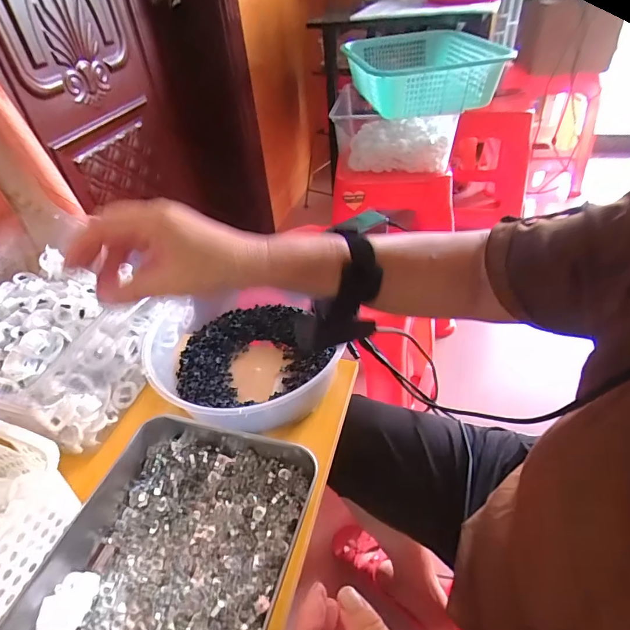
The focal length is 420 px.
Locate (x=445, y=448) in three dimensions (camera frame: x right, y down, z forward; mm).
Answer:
(163, 167, 523)

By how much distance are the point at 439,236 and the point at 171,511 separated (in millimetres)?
362

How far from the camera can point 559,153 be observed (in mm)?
1643

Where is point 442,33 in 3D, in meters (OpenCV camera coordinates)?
(0.297, -0.655, 0.971)

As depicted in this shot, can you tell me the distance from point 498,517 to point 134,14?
153.3cm

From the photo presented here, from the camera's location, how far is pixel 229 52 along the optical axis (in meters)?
1.572

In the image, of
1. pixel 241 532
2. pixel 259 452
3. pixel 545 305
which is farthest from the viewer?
pixel 259 452

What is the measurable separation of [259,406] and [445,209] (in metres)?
0.882

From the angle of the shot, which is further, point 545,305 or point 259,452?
point 259,452

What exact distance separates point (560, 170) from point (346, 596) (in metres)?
1.935

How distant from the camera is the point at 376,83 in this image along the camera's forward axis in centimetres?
83.1

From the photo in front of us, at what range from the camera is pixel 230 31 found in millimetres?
1459

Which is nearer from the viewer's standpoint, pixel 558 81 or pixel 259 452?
pixel 259 452

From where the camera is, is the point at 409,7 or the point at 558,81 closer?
the point at 409,7

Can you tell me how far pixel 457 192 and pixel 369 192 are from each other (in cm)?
98.4

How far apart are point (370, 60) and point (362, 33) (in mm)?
169

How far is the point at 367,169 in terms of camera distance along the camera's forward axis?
1040 millimetres

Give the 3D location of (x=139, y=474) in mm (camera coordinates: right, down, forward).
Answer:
(-183, 166, 434)

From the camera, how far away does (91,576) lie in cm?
36.6

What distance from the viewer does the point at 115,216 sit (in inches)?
10.53

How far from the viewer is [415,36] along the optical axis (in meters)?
1.043

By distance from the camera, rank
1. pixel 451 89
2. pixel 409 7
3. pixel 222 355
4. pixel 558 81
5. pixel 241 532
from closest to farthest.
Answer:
pixel 241 532 → pixel 222 355 → pixel 451 89 → pixel 409 7 → pixel 558 81

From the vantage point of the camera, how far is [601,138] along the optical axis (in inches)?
66.35
